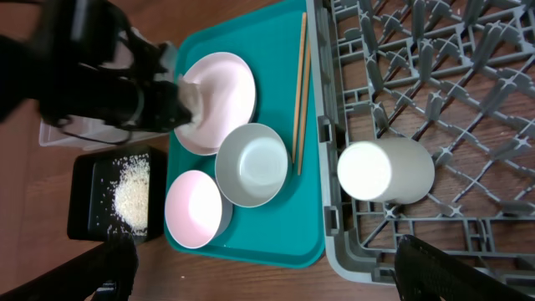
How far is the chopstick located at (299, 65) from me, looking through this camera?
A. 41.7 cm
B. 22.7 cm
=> A.
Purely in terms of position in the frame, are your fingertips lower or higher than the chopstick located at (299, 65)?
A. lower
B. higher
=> A.
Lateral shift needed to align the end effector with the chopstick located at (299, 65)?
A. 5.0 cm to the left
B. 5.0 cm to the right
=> B.
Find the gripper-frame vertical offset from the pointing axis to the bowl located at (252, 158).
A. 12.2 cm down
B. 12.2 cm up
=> A.
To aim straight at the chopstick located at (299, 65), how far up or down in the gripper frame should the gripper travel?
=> 1.5 cm up
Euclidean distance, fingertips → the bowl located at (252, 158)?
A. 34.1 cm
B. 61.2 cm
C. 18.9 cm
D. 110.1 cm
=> A.
